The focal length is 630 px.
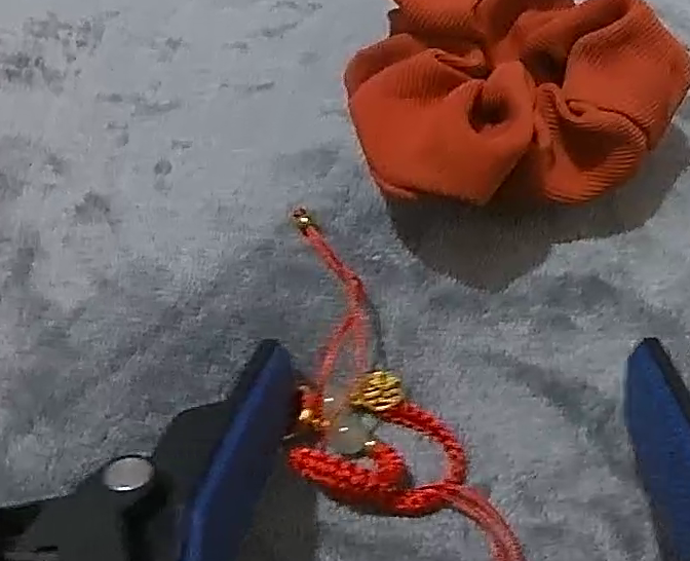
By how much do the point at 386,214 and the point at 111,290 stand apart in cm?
6.8

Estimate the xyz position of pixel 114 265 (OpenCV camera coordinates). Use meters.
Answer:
(-0.056, -0.002, 0.148)

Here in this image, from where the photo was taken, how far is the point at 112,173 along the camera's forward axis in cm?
16.5

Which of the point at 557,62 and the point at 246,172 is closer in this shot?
the point at 557,62

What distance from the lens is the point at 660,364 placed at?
3.97 inches

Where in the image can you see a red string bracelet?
[393,444]

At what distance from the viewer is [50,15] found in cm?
21.6

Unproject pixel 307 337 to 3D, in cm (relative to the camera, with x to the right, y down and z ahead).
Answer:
(-0.8, 1.2, 13.4)

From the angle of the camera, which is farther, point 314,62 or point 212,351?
point 314,62

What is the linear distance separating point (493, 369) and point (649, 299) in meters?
0.040

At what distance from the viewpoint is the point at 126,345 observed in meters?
0.136

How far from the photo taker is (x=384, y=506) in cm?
11.4

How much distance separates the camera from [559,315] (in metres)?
0.133

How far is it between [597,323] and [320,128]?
86 mm

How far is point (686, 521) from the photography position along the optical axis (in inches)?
3.05

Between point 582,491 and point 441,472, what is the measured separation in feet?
0.090

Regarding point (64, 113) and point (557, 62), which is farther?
point (64, 113)

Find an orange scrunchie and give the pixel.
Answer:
(516, 53)

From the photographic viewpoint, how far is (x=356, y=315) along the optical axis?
0.445ft
